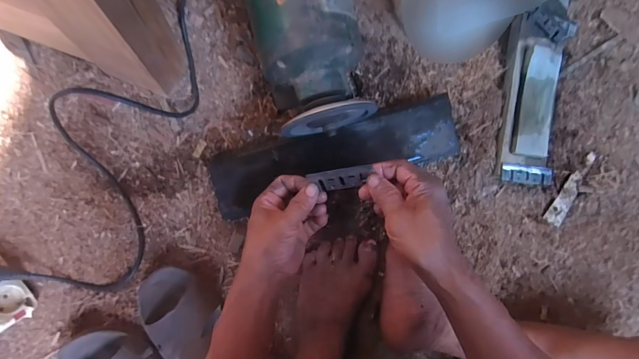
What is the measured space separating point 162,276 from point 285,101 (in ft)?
1.062

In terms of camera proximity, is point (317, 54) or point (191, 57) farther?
point (191, 57)

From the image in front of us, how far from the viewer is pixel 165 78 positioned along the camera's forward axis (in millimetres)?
506

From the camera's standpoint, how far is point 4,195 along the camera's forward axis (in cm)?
54.8

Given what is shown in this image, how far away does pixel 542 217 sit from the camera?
1.898ft

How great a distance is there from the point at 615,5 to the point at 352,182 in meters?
0.629

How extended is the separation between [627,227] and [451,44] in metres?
0.438

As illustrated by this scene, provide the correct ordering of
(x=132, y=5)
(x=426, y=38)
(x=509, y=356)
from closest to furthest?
(x=509, y=356) < (x=132, y=5) < (x=426, y=38)

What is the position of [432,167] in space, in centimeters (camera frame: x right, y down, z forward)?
(18.6, -1.9, 57.3)

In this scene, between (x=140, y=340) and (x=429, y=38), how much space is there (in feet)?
2.133

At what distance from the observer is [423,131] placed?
0.539m

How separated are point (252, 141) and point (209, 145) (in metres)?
0.067

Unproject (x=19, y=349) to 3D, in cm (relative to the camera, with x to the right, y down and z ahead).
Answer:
(-45.5, 25.8, 54.6)

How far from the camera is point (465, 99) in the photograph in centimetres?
58.6

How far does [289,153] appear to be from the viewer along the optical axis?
0.527 metres

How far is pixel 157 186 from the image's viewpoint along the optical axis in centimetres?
54.5

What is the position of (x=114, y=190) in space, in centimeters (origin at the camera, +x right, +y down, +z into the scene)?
(-31.5, 1.6, 54.9)

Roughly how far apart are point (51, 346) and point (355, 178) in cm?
53.2

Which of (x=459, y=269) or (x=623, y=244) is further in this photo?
(x=623, y=244)

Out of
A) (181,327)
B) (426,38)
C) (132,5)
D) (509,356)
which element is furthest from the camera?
(426,38)

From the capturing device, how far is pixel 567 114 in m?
0.603

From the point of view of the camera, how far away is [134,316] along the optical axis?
1.806 feet
